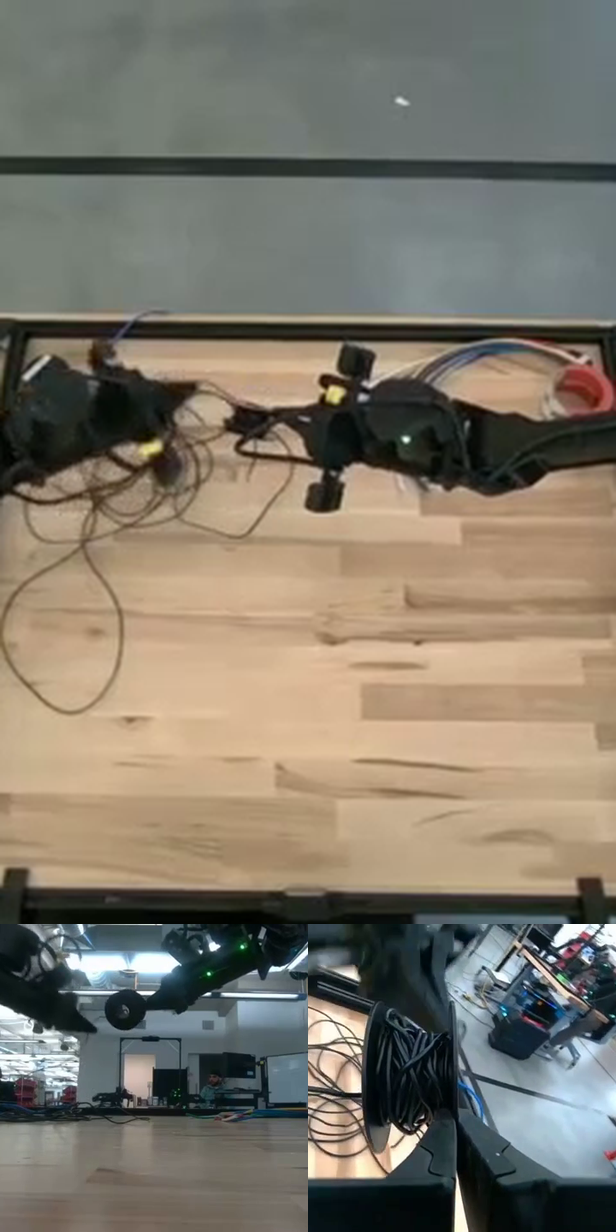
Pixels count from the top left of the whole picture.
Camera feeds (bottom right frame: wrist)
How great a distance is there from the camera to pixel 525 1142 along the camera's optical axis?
2.027 meters

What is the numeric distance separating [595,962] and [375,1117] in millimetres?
3809

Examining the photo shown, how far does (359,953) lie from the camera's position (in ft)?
0.575

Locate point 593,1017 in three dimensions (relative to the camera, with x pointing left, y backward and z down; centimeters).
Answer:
(-136.1, -308.0, -63.4)

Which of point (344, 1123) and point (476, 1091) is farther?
point (476, 1091)

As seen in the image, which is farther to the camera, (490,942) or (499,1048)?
(490,942)

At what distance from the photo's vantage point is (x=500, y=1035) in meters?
2.779

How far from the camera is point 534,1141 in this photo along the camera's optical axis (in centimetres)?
210.6

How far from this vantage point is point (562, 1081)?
3.300 m

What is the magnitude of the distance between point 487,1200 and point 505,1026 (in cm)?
278.7

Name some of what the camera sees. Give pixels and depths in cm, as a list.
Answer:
- tight black coil (405, 1070): 11.5 cm

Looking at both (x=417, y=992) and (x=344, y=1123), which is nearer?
(x=417, y=992)

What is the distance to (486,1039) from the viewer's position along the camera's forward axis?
287.2 centimetres

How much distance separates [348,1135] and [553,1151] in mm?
2105

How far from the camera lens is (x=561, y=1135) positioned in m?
2.423

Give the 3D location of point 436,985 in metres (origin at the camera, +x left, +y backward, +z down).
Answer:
(0.019, -0.204, -0.068)

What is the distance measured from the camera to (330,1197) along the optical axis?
32 mm

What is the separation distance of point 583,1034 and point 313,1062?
3.444m
